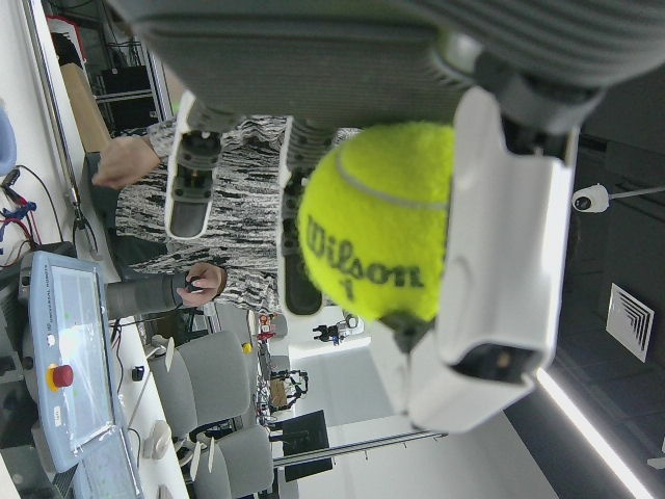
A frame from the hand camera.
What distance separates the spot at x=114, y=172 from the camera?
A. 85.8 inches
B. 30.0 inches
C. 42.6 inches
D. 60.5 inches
C

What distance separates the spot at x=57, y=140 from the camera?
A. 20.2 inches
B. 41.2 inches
B

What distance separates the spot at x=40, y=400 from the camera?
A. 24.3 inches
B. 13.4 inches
A

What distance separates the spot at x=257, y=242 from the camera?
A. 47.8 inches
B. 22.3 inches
A

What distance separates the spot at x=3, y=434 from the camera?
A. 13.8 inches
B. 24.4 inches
B

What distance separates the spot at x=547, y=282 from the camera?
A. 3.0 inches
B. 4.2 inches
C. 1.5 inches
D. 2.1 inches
A

